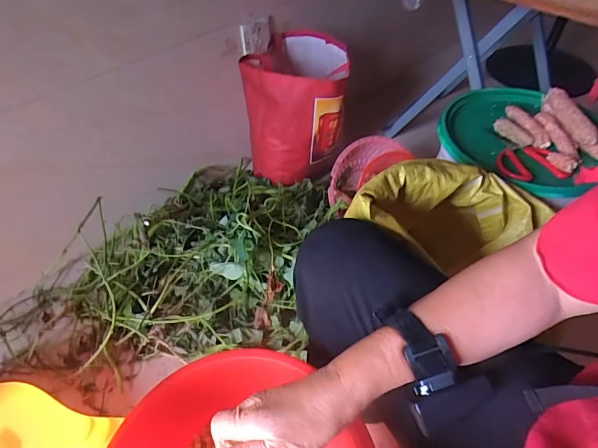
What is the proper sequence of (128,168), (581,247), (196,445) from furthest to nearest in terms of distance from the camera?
1. (128,168)
2. (196,445)
3. (581,247)

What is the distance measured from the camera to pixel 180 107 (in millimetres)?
1010

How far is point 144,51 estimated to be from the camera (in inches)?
34.11

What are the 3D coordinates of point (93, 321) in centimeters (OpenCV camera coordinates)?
(-45.6, 21.7, 89.2)

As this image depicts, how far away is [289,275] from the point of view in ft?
2.765

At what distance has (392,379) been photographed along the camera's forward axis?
324mm

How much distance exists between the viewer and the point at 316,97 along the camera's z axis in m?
0.981

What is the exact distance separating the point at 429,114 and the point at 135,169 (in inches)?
41.04

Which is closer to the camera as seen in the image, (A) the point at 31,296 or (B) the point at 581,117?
(B) the point at 581,117

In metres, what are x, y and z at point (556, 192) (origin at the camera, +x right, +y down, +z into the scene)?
(0.406, -0.050, 0.624)

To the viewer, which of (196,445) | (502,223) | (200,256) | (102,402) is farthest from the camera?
(200,256)

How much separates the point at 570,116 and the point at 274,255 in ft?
1.973

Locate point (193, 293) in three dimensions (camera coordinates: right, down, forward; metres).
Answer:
(-0.240, 0.158, 0.908)

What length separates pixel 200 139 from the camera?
1130mm

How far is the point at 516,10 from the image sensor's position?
939mm

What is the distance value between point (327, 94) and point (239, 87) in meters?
0.241

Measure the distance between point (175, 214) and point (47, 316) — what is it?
1.197 ft

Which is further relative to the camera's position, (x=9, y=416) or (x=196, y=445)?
(x=196, y=445)

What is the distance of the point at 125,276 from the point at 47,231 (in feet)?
0.906

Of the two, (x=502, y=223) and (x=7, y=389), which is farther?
(x=502, y=223)

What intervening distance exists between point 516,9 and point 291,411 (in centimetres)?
104.4

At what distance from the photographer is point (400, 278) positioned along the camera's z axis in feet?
1.353

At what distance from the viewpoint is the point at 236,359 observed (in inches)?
17.54
